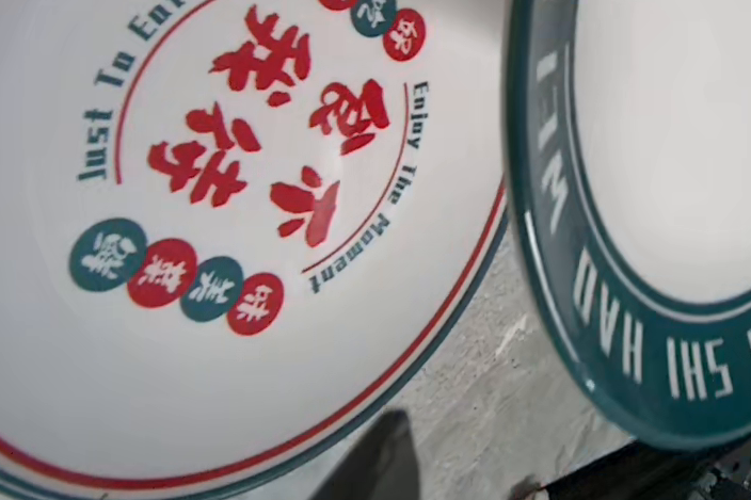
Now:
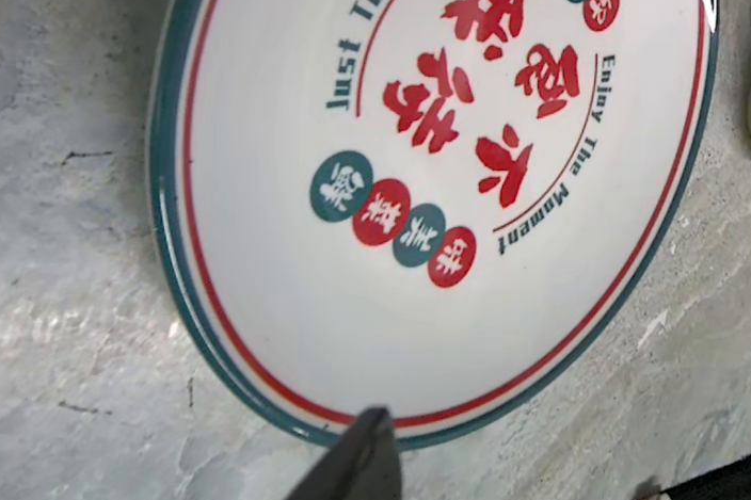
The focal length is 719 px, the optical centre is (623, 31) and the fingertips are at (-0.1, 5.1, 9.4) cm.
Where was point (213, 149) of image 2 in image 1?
out of view
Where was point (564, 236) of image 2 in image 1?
[389, 263]
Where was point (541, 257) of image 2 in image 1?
[363, 288]
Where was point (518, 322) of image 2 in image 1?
[341, 355]
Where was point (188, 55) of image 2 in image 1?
out of view
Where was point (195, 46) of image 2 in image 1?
out of view
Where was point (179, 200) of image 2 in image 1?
out of view
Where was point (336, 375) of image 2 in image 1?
[118, 443]
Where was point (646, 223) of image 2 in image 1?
[480, 236]
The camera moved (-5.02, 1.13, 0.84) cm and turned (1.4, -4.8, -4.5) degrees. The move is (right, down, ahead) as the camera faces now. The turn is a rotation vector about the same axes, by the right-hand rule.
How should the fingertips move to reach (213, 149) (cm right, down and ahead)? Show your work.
Same point in image 1: out of view, so can't triangulate
Depth ≈ 15.9 cm
Right of the camera ≈ -9.1 cm
Down from the camera ≈ 2.4 cm
Offset = (right, down, depth) - fingertips = (-9.1, 2.4, 15.9) - (-0.1, 5.1, 9.4) = (-9.0, -2.7, 6.5) cm
Between the fingers? no
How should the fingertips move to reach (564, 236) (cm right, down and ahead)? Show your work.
Same point in image 1: (389, 263)
Lens distortion: small
With the camera's turn undone = (389, 263) rotated by (-1.4, 4.8, 4.5) degrees = (435, 260)
Disparity in x = 435 - 564 = -129 px
Pixels from centre = 435 - 623 = -188 px
Depth = (focal length · move right - pixels from centre · move ahead) / disparity = (719 · (-5.02) - (-188) · 0.84) / (-129) = (-3609.38 - (-157.92)) / (-129) = -3451.46 / (-129) = 26.8 cm
Right of the camera ≈ -2.2 cm
Down from the camera ≈ 7.1 cm
Offset = (right, down, depth) - fingertips = (-2.2, 7.1, 26.8) - (-0.1, 5.1, 9.4) = (-2.1, 2.0, 17.4) cm
Between the fingers? no
